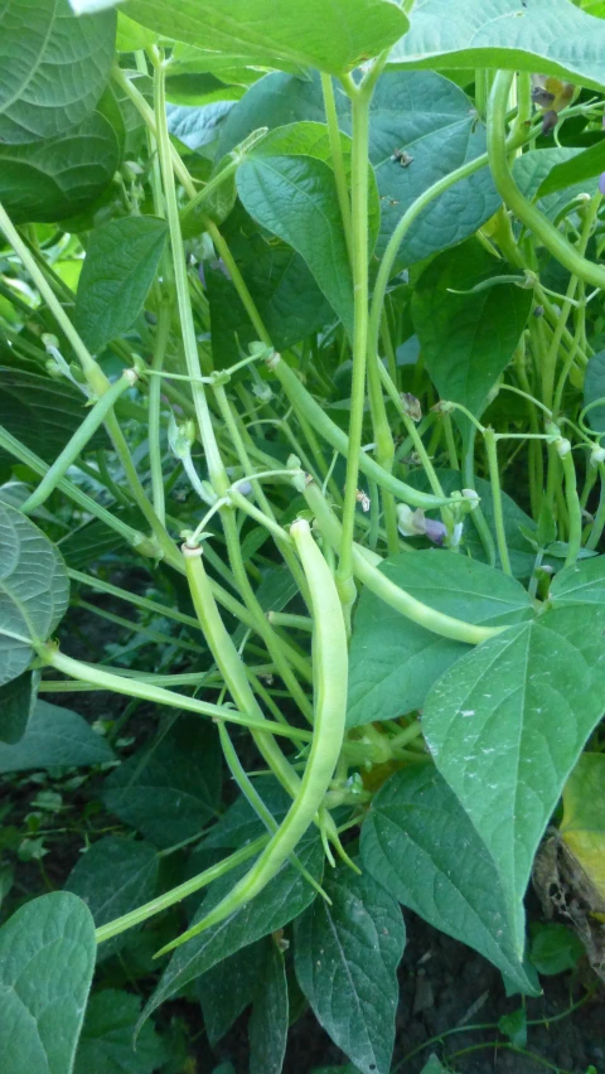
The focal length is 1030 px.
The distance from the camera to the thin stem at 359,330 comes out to 280 millimeters.
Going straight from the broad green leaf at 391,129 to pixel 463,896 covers 261 millimeters.
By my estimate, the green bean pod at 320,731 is 275 millimeters from the camera.
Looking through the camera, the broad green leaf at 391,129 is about 364 millimeters away.
